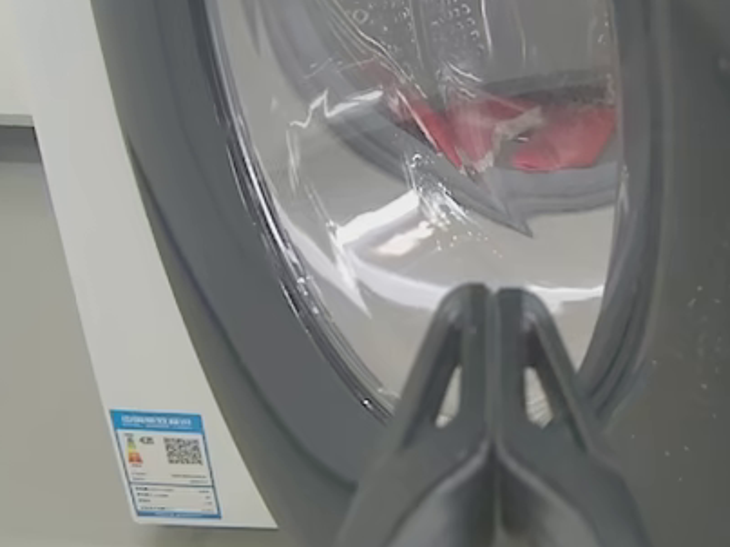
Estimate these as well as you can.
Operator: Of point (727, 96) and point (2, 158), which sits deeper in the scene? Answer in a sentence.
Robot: Of point (727, 96) and point (2, 158), the camera is farther from point (2, 158).
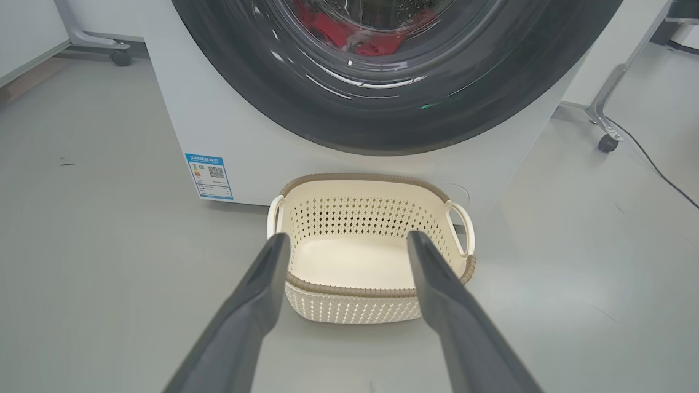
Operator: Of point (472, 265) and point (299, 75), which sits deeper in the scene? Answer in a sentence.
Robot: Of point (472, 265) and point (299, 75), the camera is farther from point (472, 265).
